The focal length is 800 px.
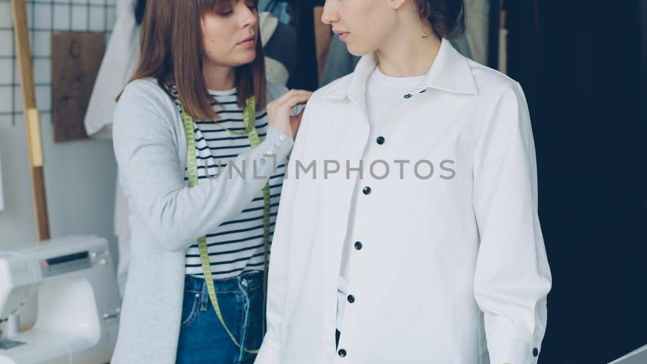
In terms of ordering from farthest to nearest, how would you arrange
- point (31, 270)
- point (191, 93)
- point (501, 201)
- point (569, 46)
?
point (569, 46), point (31, 270), point (191, 93), point (501, 201)

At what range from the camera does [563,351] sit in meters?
2.54

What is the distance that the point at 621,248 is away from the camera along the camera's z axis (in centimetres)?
245

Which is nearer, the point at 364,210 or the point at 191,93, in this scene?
the point at 364,210

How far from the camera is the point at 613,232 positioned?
8.04 ft

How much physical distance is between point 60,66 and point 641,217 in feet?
6.15

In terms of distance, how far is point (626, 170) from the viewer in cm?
241

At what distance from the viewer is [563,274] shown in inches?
98.2

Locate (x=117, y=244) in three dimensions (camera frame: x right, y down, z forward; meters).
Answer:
(-0.73, 0.22, 2.84)

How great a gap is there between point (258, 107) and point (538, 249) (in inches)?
30.9

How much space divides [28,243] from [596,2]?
1.89m

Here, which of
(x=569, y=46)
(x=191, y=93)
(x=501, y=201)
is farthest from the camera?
(x=569, y=46)

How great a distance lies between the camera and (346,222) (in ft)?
4.18

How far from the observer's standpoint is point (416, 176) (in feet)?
4.02

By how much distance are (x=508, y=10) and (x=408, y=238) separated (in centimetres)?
139

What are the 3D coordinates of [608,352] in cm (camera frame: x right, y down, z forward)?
(89, 53, 252)

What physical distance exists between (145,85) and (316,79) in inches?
38.1

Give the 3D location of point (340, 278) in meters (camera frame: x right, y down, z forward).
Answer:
(0.03, 0.16, 1.29)

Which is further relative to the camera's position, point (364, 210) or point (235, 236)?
point (235, 236)

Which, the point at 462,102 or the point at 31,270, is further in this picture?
the point at 31,270

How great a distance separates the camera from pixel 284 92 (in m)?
1.93

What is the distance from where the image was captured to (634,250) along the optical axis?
244 cm

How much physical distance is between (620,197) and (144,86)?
1.53 metres
